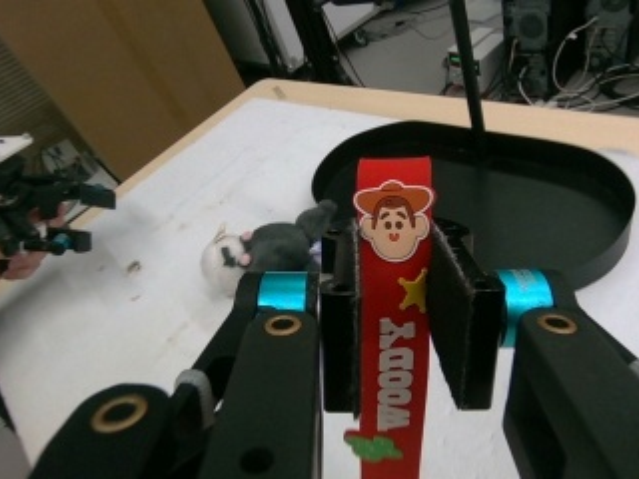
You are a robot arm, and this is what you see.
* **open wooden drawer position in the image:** can't see any open wooden drawer
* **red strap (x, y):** (394, 320)
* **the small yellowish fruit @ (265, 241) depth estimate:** small yellowish fruit not found
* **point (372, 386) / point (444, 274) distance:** 3.8 cm
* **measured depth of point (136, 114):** 190.0 cm
